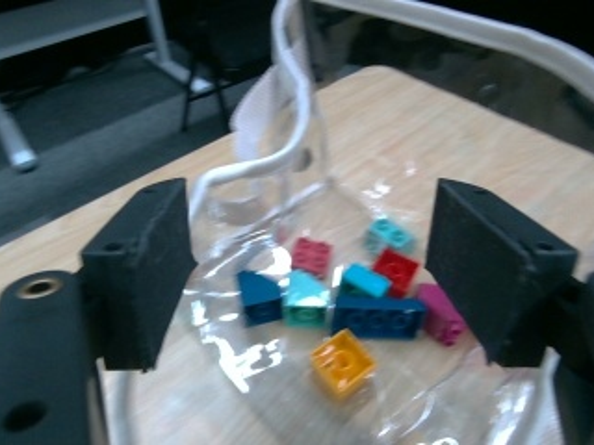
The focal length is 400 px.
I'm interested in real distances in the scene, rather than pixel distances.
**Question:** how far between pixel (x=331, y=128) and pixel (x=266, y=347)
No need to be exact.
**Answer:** Straight line: 0.29 m.

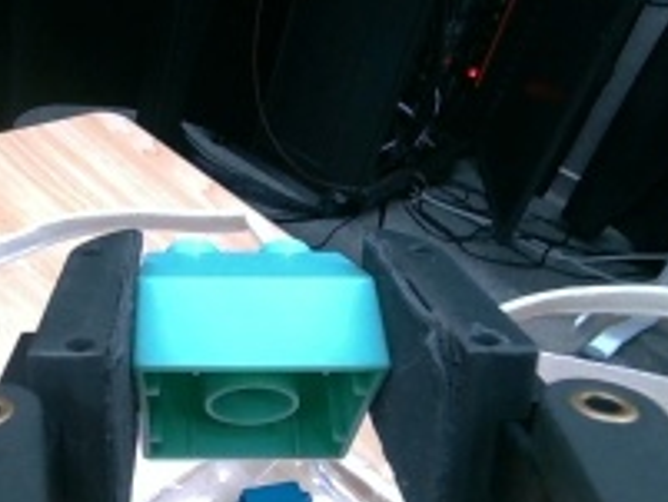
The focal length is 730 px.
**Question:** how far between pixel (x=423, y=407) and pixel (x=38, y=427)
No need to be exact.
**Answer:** Straight line: 0.04 m.

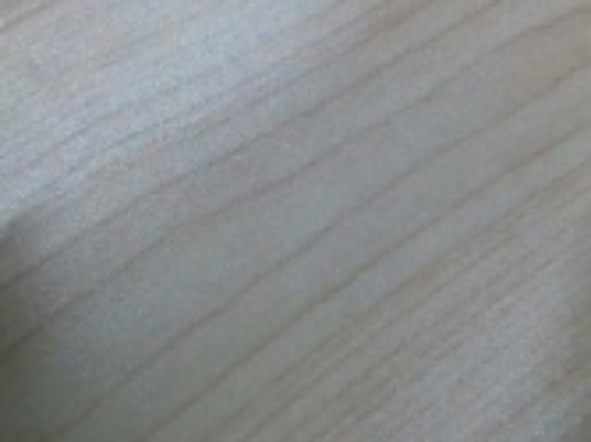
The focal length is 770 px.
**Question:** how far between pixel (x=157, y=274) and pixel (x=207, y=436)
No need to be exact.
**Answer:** Straight line: 0.02 m.

